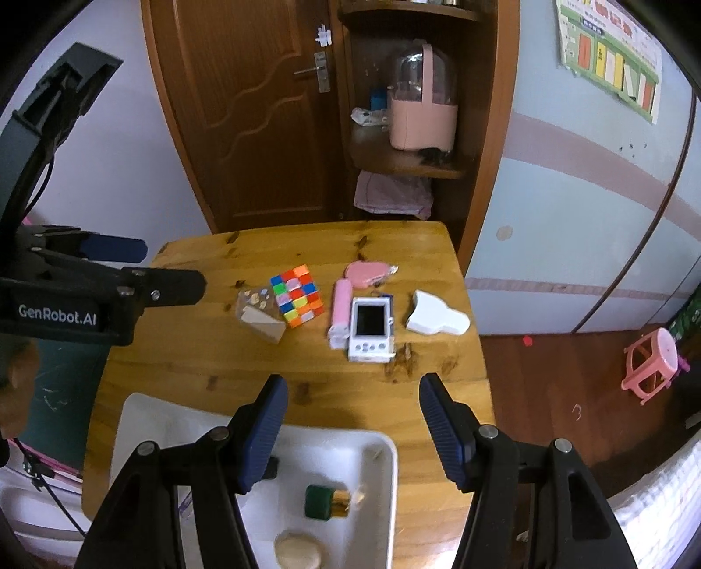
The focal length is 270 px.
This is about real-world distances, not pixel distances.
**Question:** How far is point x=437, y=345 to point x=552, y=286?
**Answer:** About 0.759 m.

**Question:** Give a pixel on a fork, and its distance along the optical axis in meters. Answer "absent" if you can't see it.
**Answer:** absent

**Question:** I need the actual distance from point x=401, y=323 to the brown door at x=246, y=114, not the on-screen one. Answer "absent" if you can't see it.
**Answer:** About 1.170 m.

